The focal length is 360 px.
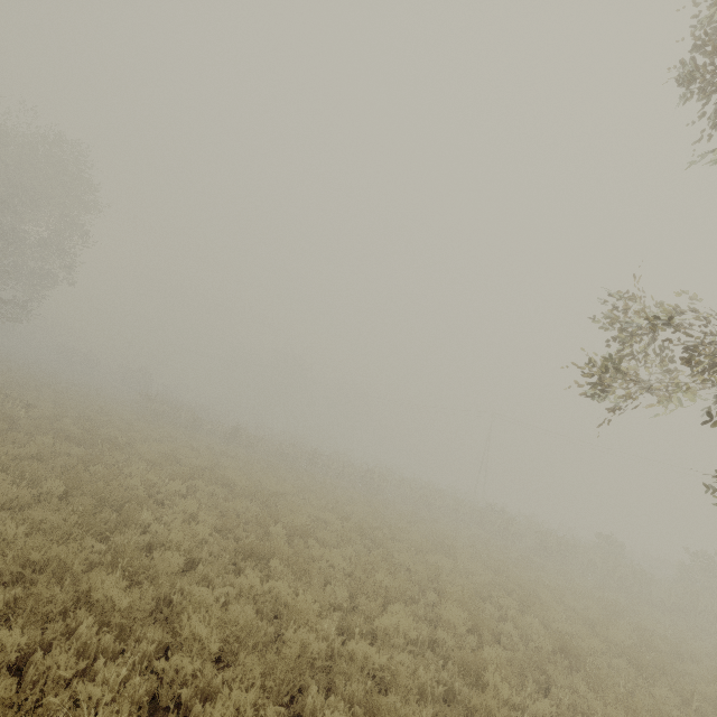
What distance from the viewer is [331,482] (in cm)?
2291

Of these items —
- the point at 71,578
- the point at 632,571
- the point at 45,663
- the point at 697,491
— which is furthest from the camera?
the point at 697,491

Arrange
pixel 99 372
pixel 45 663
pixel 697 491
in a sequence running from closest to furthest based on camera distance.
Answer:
pixel 45 663 → pixel 99 372 → pixel 697 491

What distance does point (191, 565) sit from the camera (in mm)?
7105

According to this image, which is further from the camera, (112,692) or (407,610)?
(407,610)

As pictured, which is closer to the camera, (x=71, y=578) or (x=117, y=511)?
(x=71, y=578)

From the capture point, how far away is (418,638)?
6891 mm

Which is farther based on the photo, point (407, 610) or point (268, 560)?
point (268, 560)

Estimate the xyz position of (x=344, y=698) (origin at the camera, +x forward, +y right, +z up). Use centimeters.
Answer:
(468, -18, -444)

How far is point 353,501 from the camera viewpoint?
1770 cm

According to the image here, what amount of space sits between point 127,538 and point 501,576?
40.4 ft

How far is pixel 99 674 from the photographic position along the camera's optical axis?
3.75 m

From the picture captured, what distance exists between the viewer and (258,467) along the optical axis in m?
18.4

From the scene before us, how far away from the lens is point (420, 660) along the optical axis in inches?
226

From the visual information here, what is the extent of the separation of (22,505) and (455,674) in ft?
26.7

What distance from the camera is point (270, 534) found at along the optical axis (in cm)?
986

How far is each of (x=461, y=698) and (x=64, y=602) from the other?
5791 millimetres

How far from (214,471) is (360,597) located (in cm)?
950

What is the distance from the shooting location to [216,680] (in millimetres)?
4121

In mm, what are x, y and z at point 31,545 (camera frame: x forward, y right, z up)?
(5004, -4558, -2604)

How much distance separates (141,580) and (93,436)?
10603mm
